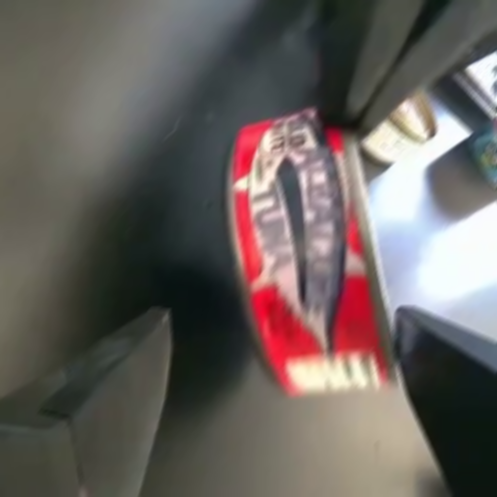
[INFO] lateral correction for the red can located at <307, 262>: 3 millimetres right
